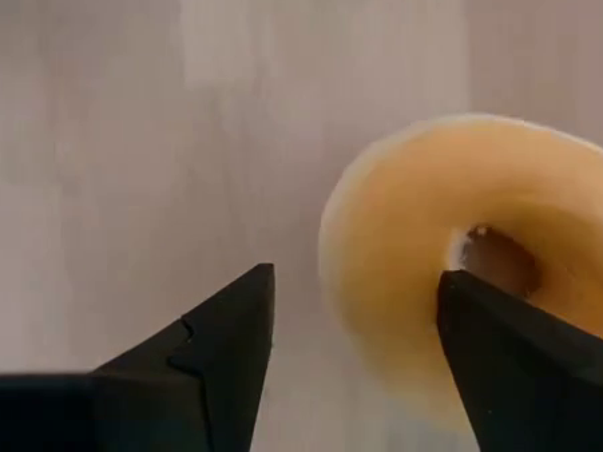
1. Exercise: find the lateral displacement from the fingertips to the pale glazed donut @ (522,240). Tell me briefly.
About 4.2cm to the right, I think.
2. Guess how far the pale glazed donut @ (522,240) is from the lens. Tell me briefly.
Close to 11.2cm.
